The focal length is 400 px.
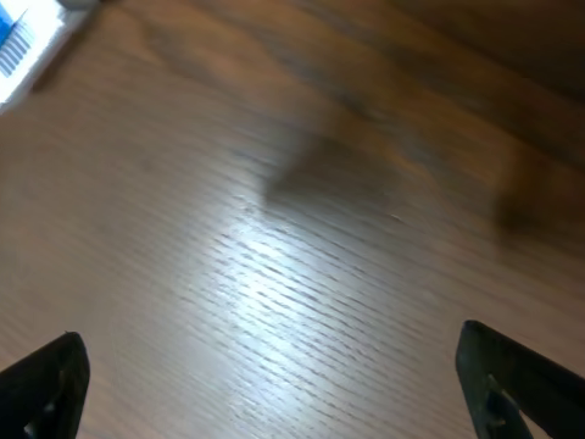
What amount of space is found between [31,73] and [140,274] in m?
0.085

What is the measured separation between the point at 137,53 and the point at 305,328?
4.59 inches

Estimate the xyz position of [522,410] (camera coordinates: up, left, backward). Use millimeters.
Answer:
(-36, -43, -76)

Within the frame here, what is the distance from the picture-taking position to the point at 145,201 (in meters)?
0.152

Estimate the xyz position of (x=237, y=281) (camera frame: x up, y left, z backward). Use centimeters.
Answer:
(-2.3, 2.1, -15.0)

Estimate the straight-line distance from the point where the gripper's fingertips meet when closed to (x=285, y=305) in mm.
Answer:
53

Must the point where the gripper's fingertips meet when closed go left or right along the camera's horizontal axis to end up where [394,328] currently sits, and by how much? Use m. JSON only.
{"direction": "right", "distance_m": 0.042}

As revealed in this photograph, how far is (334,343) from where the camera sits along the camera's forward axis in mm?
146

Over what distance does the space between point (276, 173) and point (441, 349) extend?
81mm

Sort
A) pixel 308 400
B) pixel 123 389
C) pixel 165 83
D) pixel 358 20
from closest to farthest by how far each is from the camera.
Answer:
pixel 358 20 → pixel 165 83 → pixel 308 400 → pixel 123 389

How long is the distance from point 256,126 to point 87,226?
8.9cm

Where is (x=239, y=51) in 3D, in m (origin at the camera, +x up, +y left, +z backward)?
(0.054, 0.017, -0.126)

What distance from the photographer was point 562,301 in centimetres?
12.2

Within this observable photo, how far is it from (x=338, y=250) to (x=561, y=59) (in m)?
0.080

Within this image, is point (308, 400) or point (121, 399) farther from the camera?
point (121, 399)

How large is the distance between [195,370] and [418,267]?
10.3 cm

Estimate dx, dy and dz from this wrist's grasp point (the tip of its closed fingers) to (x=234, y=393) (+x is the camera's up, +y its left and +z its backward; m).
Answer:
(-0.039, 0.017, -0.071)

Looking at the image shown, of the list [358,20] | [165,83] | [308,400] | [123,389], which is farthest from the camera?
[123,389]

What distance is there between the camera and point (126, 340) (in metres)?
0.175

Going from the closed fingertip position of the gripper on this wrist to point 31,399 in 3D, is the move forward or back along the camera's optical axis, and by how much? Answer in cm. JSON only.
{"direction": "back", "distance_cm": 2.4}

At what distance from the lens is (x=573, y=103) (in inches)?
4.25

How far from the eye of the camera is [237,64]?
0.419 ft

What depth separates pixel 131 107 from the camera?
0.142 m

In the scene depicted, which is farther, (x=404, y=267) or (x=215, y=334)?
(x=215, y=334)

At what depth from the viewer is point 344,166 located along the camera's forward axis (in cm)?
12.8

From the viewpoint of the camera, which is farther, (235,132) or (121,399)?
(121,399)

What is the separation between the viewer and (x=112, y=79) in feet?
0.463
